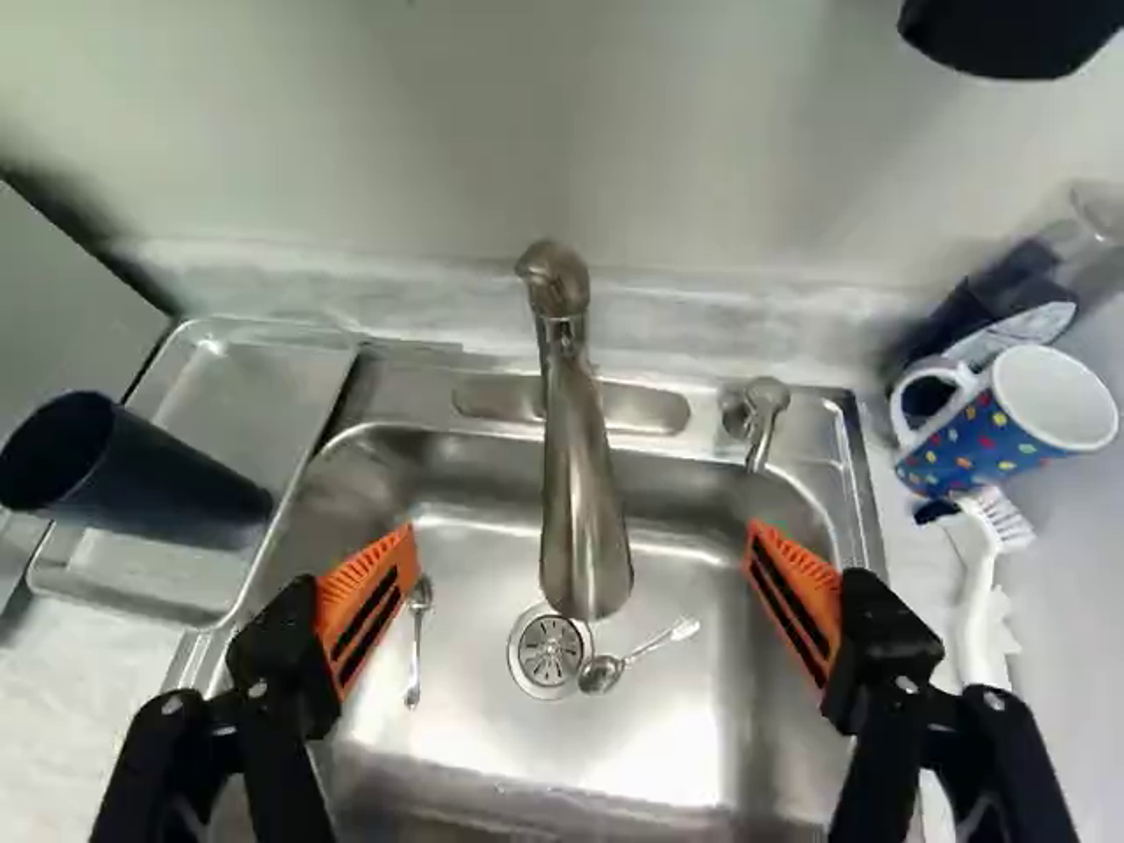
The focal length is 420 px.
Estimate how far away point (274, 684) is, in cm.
10.4
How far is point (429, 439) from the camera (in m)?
0.481
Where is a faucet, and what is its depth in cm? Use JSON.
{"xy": [583, 545], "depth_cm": 21.0}
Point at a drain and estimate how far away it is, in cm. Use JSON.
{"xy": [548, 645], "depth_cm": 55.6}
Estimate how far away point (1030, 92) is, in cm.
25.2
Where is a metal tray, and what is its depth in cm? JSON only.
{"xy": [248, 390], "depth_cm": 49.2}
